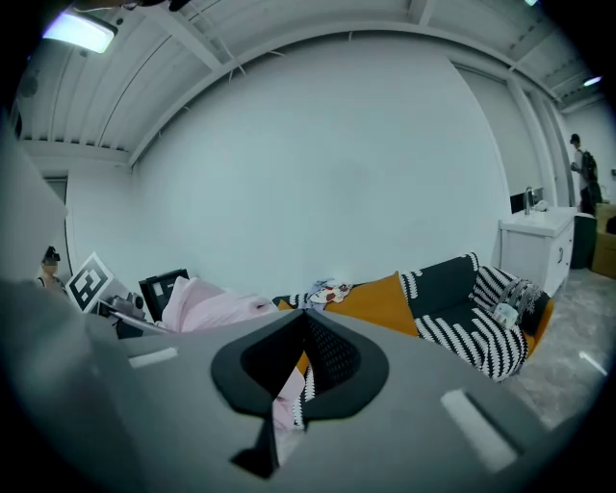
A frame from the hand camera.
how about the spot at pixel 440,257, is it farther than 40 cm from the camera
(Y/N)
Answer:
Y
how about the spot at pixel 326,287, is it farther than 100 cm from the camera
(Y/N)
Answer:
N
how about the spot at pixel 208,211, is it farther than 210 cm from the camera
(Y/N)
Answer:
N
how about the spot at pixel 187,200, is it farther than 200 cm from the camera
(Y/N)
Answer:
N
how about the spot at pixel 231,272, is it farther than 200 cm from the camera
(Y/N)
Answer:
N
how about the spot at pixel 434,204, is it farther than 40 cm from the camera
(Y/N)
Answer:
Y
